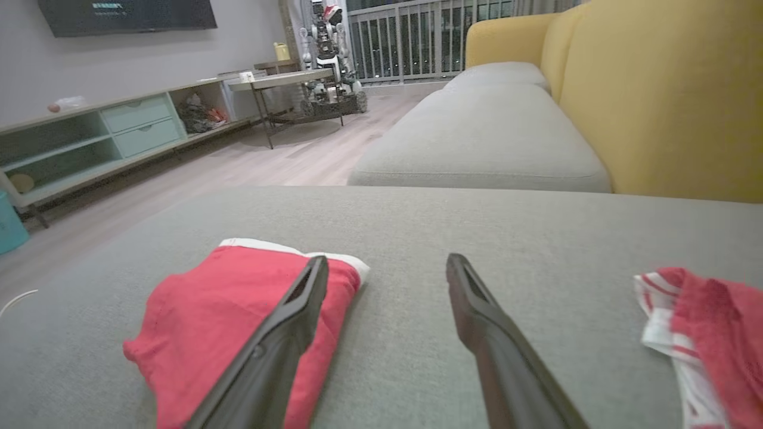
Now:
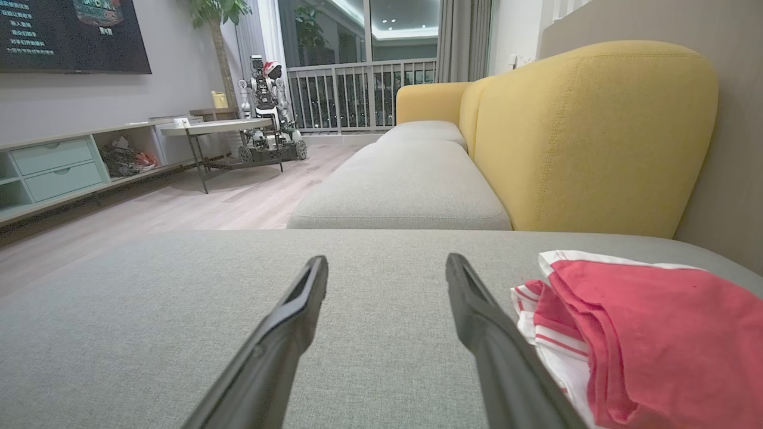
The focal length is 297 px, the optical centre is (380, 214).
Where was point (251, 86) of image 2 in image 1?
[312, 34]
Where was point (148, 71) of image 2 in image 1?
[214, 25]
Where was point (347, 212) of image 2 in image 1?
[412, 167]
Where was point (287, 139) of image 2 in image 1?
[347, 90]
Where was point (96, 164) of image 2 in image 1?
[173, 121]
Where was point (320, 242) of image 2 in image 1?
[384, 202]
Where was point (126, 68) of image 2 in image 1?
[194, 23]
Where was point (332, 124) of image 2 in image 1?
[394, 72]
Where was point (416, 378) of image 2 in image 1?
hidden
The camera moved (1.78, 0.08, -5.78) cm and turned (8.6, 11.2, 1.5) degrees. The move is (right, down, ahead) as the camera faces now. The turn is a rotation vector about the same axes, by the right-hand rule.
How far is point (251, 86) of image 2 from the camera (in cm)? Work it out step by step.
Match in image 1: (312, 34)
Lens distortion: small
With the camera's turn undone = (312, 34) rotated by (-8.6, -11.2, -1.5) degrees = (251, 83)
Shift in y = 83 - 86 = -3 px, too small to triangulate
Depth by eye ≈ 262.1 cm
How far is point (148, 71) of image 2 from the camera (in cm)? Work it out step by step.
Match in image 1: (214, 25)
Lens distortion: too large to triangulate
Depth by eye ≈ 233.3 cm
